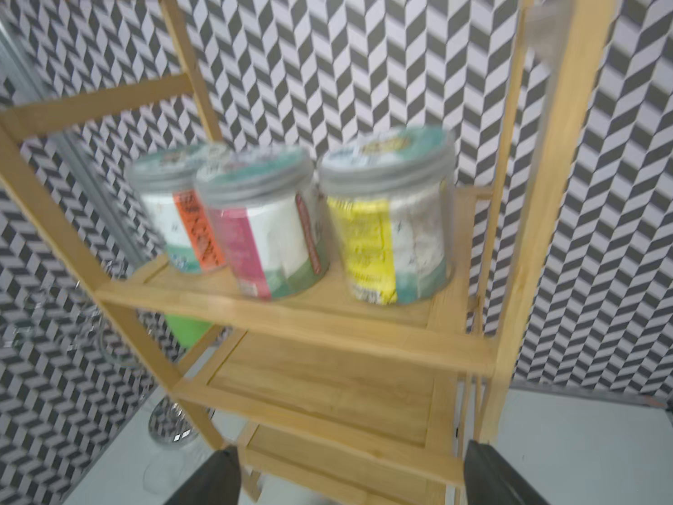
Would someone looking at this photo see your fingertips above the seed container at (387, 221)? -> no
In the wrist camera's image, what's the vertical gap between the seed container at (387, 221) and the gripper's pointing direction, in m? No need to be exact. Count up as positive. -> 0.04
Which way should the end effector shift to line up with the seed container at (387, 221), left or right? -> right
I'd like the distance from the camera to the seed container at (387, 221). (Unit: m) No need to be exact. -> 0.17
